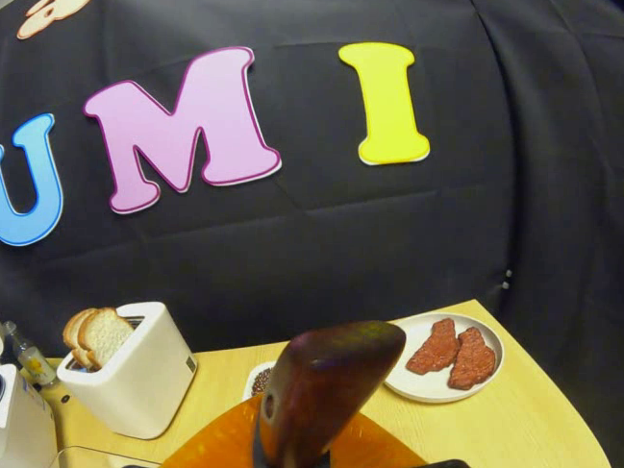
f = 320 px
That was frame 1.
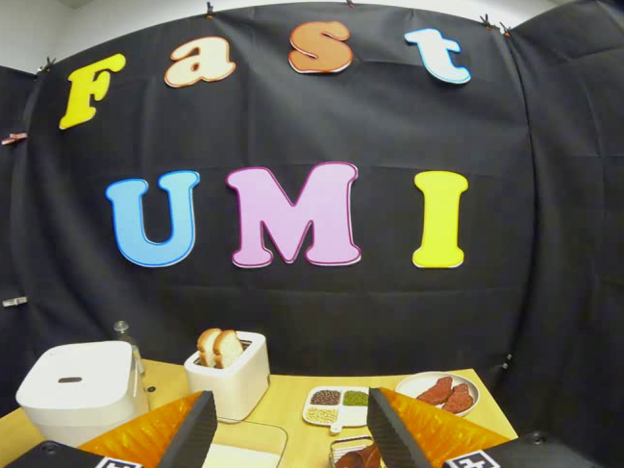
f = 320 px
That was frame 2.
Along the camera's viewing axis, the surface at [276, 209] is 32.2 inches out.
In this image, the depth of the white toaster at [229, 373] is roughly 20.7 inches.
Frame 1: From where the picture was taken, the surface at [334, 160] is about 22.4 inches away.
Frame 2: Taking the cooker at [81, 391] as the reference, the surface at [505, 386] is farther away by 18.7 inches.
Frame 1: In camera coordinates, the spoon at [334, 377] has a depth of 2.4 inches.
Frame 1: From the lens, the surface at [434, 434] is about 10.8 inches away.
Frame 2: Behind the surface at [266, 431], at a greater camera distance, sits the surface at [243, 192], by 12.7 inches.
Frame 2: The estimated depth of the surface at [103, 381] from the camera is 15.4 inches.
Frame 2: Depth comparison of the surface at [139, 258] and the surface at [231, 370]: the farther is the surface at [139, 258].
